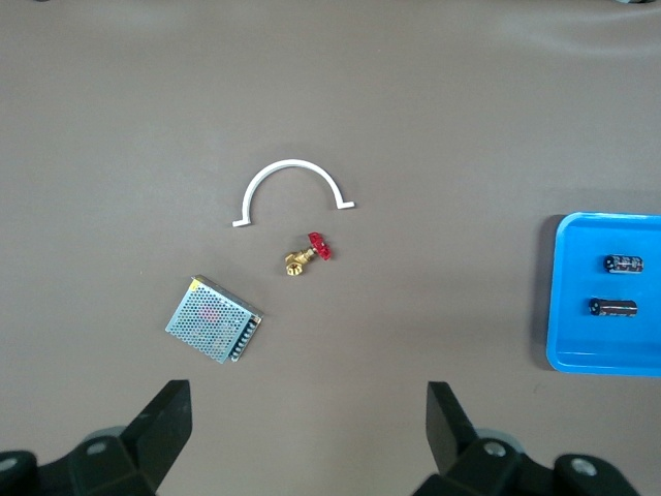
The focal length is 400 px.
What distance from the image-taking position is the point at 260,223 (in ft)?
2.206

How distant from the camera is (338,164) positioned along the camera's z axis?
0.665 meters

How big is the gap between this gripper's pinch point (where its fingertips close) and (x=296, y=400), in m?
0.563

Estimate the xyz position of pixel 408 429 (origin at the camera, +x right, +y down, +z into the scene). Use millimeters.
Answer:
(130, 307, 693)

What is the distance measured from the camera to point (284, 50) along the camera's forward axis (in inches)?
25.75

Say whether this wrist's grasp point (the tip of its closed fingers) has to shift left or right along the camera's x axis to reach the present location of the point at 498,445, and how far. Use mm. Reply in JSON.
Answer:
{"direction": "right", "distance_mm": 54}

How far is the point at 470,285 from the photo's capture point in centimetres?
67.7

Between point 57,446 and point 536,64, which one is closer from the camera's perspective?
point 536,64

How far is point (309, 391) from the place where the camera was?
689 millimetres

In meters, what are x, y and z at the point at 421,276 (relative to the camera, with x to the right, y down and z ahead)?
(0.149, 0.040, 0.676)

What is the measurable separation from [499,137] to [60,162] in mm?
736

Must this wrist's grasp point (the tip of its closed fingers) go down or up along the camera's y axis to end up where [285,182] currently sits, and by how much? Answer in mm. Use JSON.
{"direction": "up", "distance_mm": 179}

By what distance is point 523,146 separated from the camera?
0.662 metres

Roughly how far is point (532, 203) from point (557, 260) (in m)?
0.104

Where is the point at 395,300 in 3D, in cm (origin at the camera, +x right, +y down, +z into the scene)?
(10.4, 8.1, 67.9)

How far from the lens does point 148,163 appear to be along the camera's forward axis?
667 mm

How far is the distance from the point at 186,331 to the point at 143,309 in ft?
0.313

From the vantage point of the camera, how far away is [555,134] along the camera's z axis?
66.1cm

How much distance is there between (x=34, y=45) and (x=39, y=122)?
12.3 centimetres

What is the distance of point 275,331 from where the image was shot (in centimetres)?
68.3

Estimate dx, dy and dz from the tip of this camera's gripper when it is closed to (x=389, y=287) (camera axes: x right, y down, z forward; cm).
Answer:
(10.5, -0.3, 51.3)

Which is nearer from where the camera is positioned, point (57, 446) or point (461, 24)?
point (461, 24)

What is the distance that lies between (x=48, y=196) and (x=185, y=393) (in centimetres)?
69.4

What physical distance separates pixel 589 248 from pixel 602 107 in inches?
9.20
